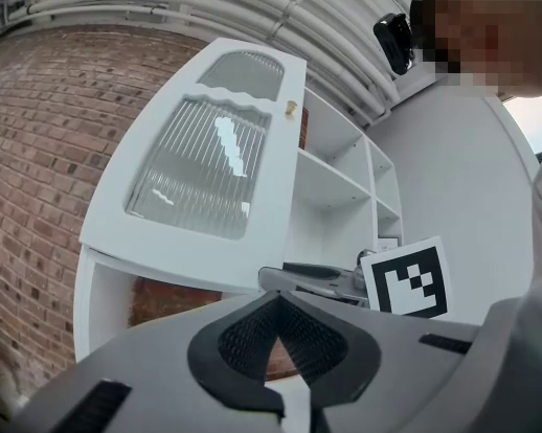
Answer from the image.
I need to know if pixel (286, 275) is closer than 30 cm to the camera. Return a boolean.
true
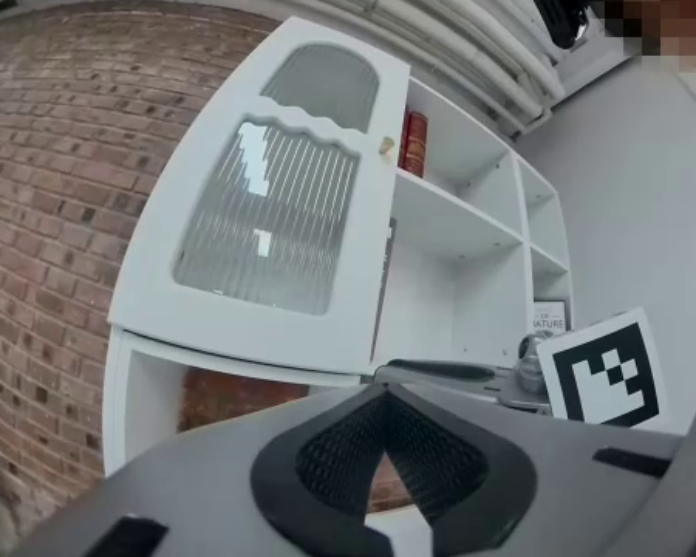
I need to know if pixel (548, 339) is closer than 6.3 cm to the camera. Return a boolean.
false
